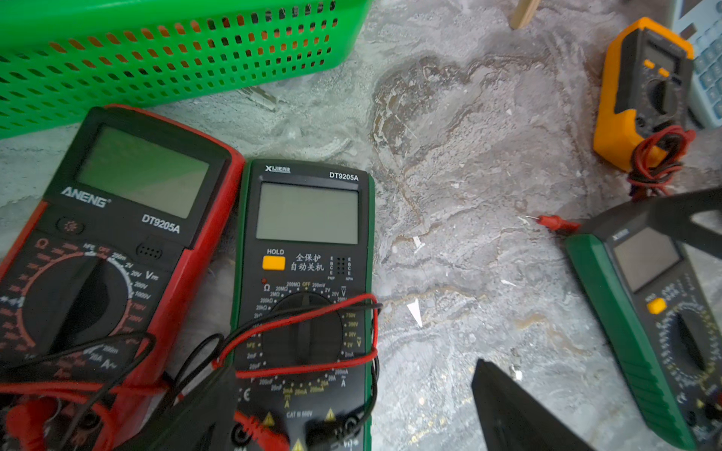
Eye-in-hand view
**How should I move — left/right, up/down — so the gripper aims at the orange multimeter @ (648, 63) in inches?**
Right 10.8 inches / up 4.4 inches.

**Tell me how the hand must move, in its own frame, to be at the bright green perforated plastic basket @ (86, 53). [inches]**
Left 5.1 inches / up 4.1 inches / forward 3.2 inches.

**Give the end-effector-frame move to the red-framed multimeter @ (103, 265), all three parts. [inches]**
Left 5.1 inches / up 0.6 inches / forward 1.8 inches.

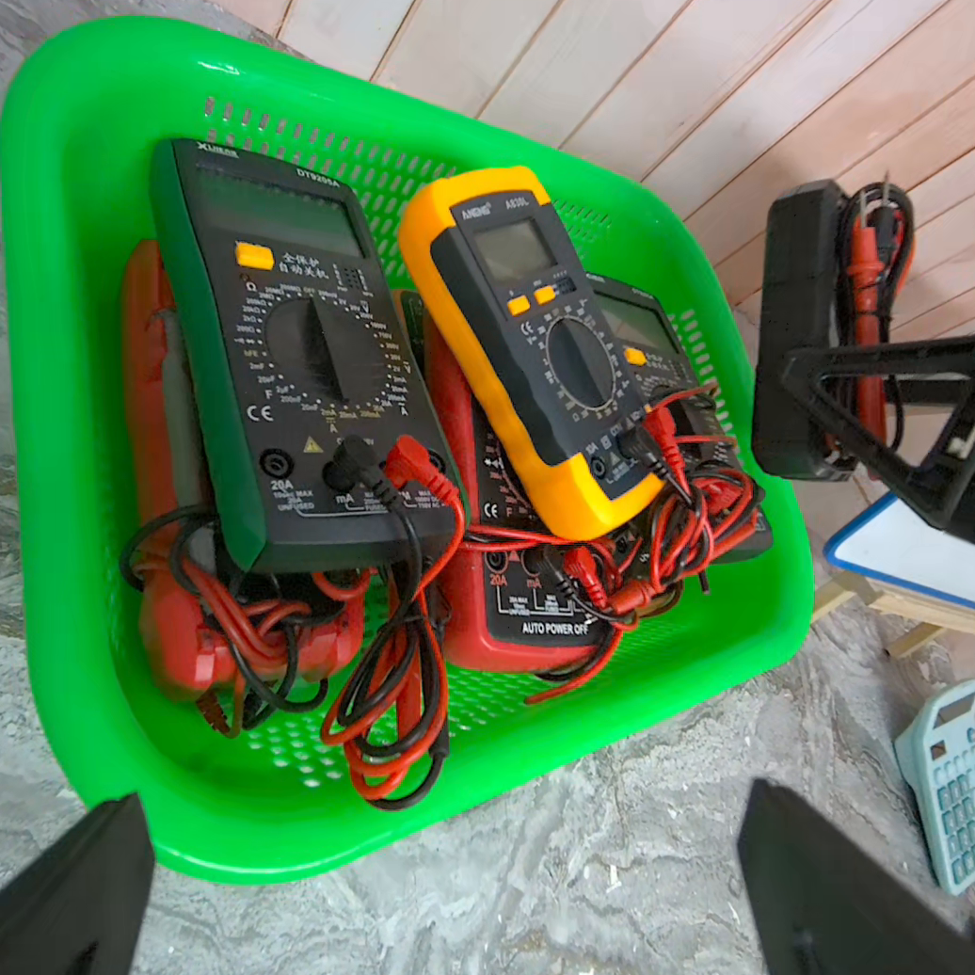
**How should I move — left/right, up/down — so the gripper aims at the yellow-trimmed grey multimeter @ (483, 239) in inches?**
Right 0.6 inches / up 1.9 inches.

